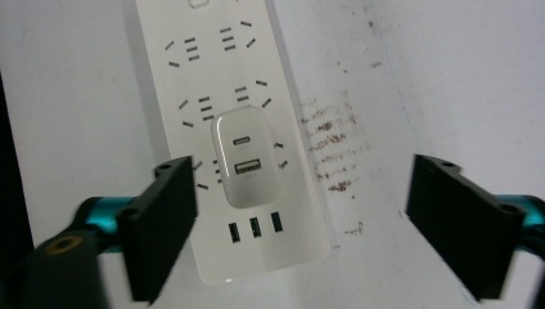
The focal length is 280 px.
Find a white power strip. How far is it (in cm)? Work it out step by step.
Pixel: (257, 234)
Edges: (169, 144), (293, 114)
Size in pixels = sqrt((293 - 169)^2 + (144 - 114)^2) = 128 px
Physical size ≈ 8.3 cm
Depth = focal length * physical size / size in pixels = 280 * 8.3 / 128 = 18.2 cm
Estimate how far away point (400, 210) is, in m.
0.201
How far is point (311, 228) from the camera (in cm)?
17.3
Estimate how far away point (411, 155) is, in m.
0.203
